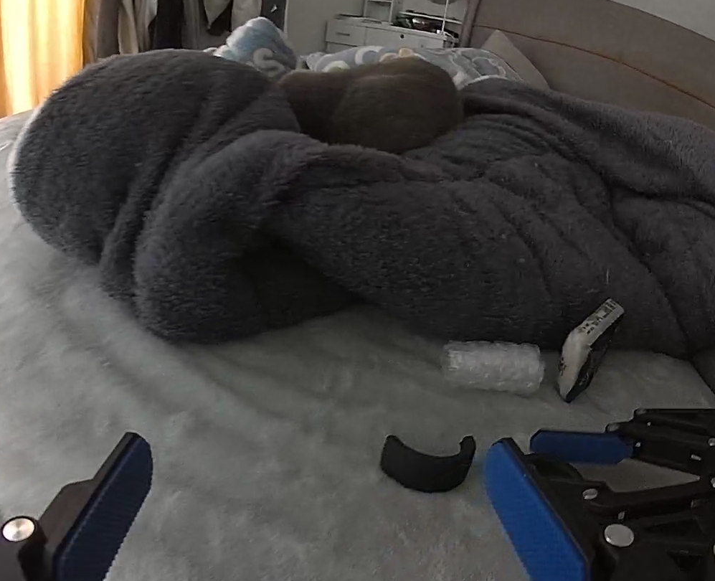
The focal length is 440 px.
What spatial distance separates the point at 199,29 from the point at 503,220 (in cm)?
182.5

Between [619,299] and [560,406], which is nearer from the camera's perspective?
[560,406]

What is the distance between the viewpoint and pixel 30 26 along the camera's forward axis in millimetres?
1058

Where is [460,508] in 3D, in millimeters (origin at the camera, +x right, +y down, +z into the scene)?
(52, 105, 192)

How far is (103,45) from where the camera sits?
1198 mm

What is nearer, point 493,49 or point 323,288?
point 323,288

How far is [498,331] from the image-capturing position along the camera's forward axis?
298 mm

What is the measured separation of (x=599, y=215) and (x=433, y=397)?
0.899 ft

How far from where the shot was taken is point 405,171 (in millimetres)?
303

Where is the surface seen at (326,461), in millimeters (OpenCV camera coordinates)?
(-14, 83, 204)

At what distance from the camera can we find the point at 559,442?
213 mm

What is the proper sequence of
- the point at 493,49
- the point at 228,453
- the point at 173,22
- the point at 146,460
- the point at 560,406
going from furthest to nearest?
the point at 493,49
the point at 173,22
the point at 560,406
the point at 228,453
the point at 146,460

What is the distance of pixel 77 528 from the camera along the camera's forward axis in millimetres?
63

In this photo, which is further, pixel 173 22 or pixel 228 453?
pixel 173 22

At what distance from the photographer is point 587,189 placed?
1.308 ft

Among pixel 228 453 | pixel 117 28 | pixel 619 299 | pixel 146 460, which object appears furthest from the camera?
pixel 117 28

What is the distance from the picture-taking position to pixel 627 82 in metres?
1.35

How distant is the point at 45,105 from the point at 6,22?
153.3 cm

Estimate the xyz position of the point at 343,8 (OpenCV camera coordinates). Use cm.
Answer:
(-4.3, -160.0, 213.1)

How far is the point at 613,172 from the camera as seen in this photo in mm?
392

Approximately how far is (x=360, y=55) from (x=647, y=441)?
919 mm

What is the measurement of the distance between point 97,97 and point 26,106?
5.131ft

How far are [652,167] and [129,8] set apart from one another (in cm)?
161.2
